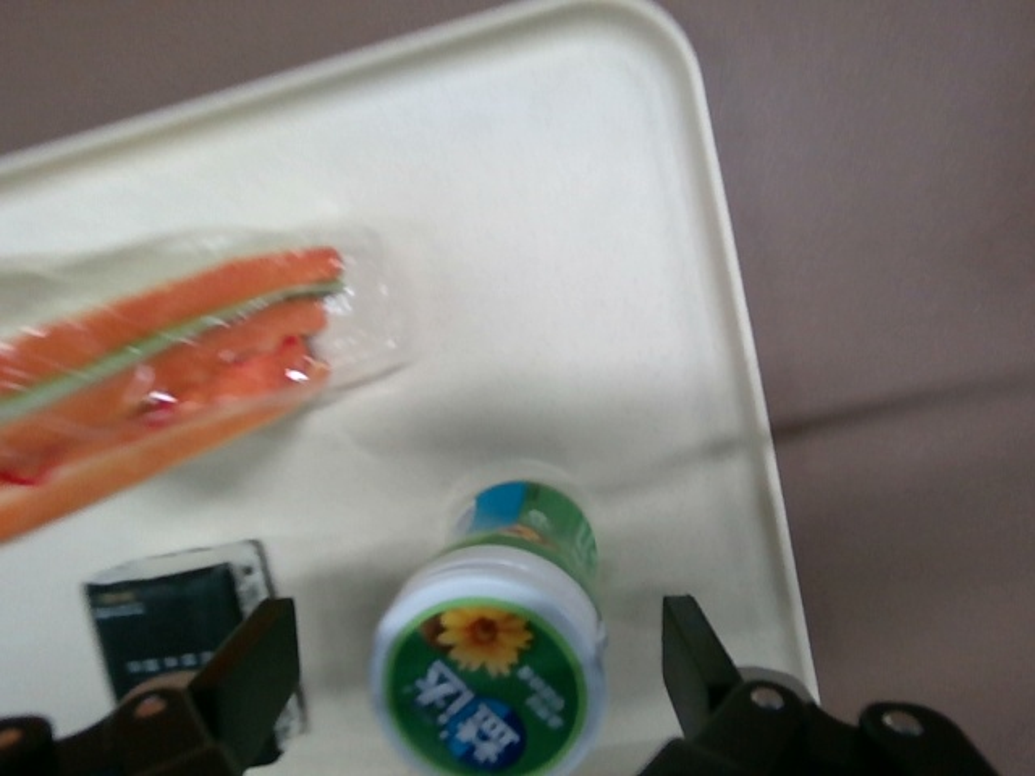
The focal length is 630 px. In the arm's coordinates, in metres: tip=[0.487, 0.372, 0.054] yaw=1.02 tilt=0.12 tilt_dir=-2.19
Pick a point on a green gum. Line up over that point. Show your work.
Green gum: at (490, 657)
Where the gripper would land: (485, 602)
Offset right in the image: about 0.004 m
Offset up in the image: about -0.003 m
Image right, in the arm's axes = (cos(yaw), sin(yaw)) = (cos(1.02), sin(1.02)) = (0.523, 0.852)
Image up, in the arm's axes = (-sin(yaw), cos(yaw)) = (-0.852, 0.523)
Move = offset right * image right + offset up * image up = 0.004 * (0.523, 0.852) + (-0.003) * (-0.852, 0.523) = (0.005, 0.002) m
Goal = tip + move = (0.487, 0.372) + (0.005, 0.002) = (0.492, 0.374) m
Length of the move = sqrt(0.005^2 + 0.002^2) = 0.005 m
Lined up before moving (within 0.02 m)? 0.005 < 0.02, so yes
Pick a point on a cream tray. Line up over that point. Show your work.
Cream tray: at (647, 243)
Where the gripper would land: (485, 602)
Offset right in the image: about 0.044 m
Offset up in the image: about 0.093 m
Image right, in the arm's axes = (cos(yaw), sin(yaw)) = (cos(1.02), sin(1.02)) = (0.523, 0.852)
Image up, in the arm's axes = (-sin(yaw), cos(yaw)) = (-0.852, 0.523)
Move = offset right * image right + offset up * image up = 0.044 * (0.523, 0.852) + 0.093 * (-0.852, 0.523) = (-0.056, 0.086) m
Goal = tip + move = (0.487, 0.372) + (-0.056, 0.086) = (0.431, 0.458) m
Length of the move = sqrt((-0.056)^2 + 0.086^2) = 0.103 m
Lined up before moving (within 0.02 m)? 0.103 >= 0.02, so no
